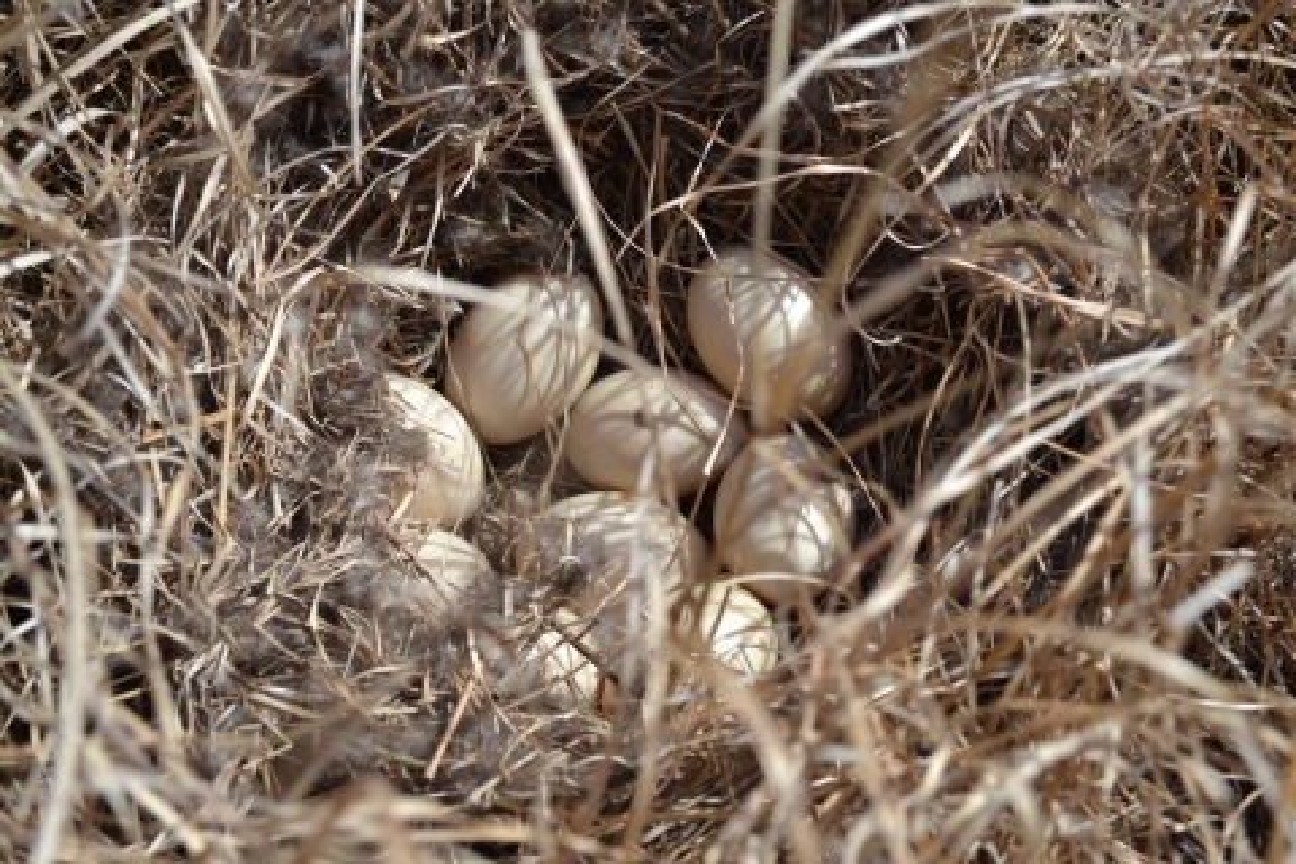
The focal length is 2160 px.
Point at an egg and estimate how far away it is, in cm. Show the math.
Pixel: (611, 546)
Endpoints: (514, 546), (706, 546)
Apparent size = 706 - 514 = 192 px
Physical size ≈ 5.5 cm
Depth = focal length * physical size / apparent size = 2160 * 5.5 / 192 = 61.9 cm
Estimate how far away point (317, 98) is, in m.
0.619
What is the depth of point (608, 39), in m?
0.627
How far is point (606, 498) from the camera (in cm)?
63.1
